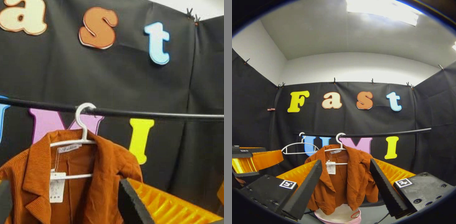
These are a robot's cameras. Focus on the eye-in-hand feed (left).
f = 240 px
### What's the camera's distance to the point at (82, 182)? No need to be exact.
Depth: 535 millimeters.

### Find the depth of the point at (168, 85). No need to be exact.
1203 millimeters from the camera.

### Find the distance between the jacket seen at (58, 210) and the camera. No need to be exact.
The camera is 518 millimeters from the jacket seen at (58, 210).

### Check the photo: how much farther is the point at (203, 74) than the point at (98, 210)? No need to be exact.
About 662 millimeters.

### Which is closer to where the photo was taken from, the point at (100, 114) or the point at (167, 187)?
The point at (100, 114), it seems.

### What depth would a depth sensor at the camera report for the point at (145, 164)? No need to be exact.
Close to 1234 millimeters.

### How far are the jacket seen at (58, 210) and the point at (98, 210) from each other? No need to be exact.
I get 97 millimeters.

